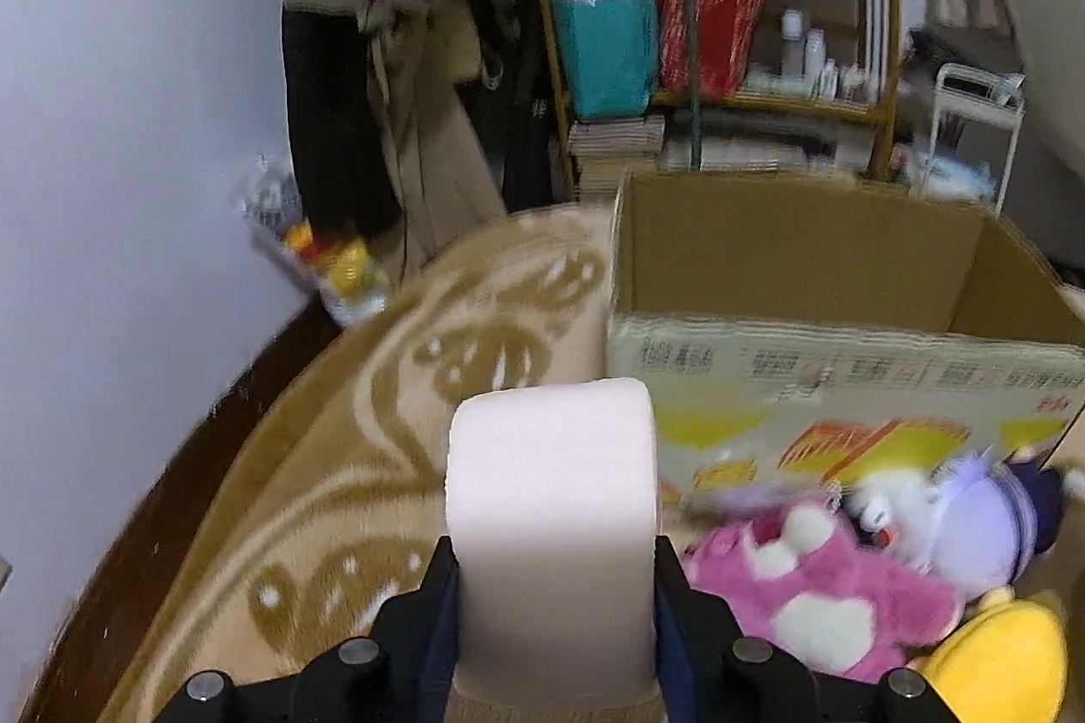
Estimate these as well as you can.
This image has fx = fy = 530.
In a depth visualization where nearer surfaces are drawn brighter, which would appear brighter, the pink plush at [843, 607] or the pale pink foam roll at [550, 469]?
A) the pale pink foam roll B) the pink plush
A
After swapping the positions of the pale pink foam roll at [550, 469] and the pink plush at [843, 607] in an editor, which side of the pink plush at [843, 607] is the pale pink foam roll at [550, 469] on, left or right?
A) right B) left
A
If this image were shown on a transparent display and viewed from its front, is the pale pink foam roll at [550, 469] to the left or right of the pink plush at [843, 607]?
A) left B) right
A
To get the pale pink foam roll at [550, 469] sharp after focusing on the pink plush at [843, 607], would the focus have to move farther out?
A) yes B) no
B
